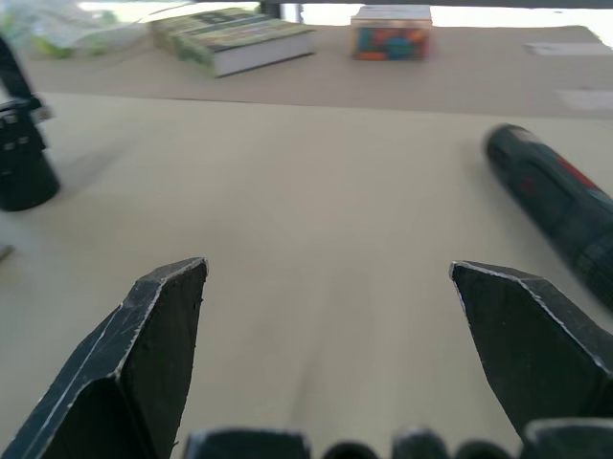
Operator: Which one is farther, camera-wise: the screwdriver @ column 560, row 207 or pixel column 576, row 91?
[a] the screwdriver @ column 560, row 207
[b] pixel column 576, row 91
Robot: [b] pixel column 576, row 91
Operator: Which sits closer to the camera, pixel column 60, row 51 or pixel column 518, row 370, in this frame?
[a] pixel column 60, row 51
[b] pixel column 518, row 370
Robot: [b] pixel column 518, row 370
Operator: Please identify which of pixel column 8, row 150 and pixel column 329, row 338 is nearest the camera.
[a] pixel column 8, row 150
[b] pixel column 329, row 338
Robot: [b] pixel column 329, row 338
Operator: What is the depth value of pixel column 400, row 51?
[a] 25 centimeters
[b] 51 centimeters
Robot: [b] 51 centimeters
